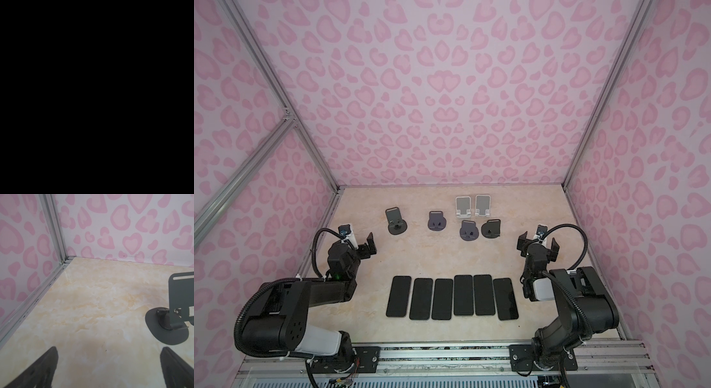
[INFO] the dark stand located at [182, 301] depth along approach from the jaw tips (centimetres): 8.8
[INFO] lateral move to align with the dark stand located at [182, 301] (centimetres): 12.3 right
